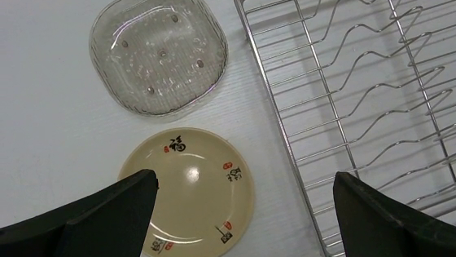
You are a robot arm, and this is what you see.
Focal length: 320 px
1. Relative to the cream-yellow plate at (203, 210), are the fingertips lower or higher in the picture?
higher
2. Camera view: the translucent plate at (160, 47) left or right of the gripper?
left
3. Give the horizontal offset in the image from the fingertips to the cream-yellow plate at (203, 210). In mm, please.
left 53 mm
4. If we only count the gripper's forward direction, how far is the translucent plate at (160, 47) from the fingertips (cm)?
about 23.9 cm
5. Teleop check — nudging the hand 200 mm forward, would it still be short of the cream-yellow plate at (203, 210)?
no
